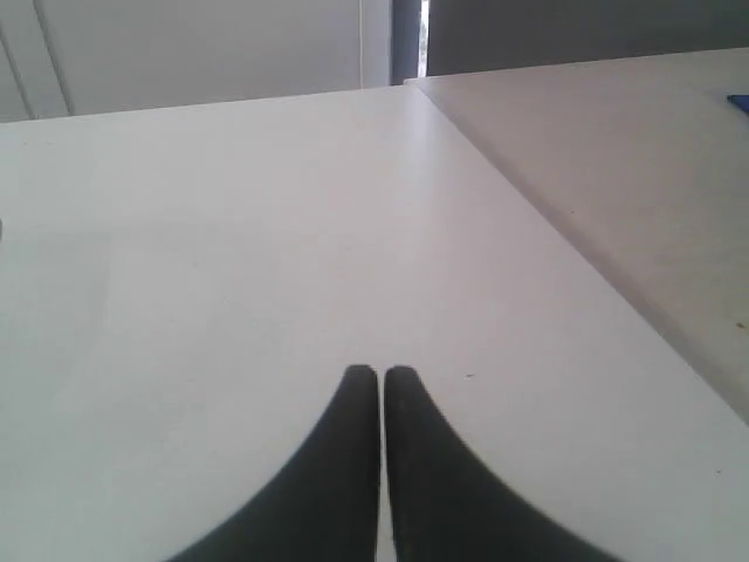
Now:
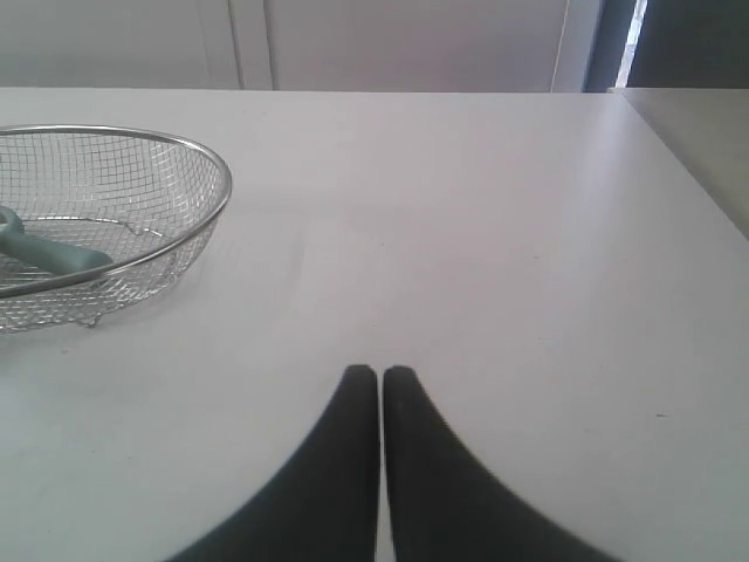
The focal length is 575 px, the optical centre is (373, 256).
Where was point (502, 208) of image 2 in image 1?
[317, 211]
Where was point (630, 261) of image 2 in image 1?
[437, 243]
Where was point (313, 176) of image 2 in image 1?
[114, 206]
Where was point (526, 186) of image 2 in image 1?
[338, 186]
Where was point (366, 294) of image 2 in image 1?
[184, 324]
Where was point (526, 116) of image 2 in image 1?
[333, 116]
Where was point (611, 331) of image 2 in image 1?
[426, 313]
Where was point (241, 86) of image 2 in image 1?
[30, 117]
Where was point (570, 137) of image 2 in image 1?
[376, 132]
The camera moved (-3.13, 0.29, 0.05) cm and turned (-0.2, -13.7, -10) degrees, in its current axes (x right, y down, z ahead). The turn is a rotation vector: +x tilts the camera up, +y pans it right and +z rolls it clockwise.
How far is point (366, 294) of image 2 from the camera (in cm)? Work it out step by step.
In image 1: (184, 324)
Lens distortion: small
Corrected for the turn = (184, 324) rotated by (0.2, 13.7, 10) degrees = (319, 298)
Parallax in x = 319 - 366 = -47 px
Pixels from centre = 319 - 373 = -54 px
Depth = (focal length * move right - pixels from centre * move ahead) / parallax = (575 * (-3.13) - (-54) * 0.05) / (-47) = (-1799.75 - (-2.7)) / (-47) = -1797.05 / (-47) = 38.2 cm
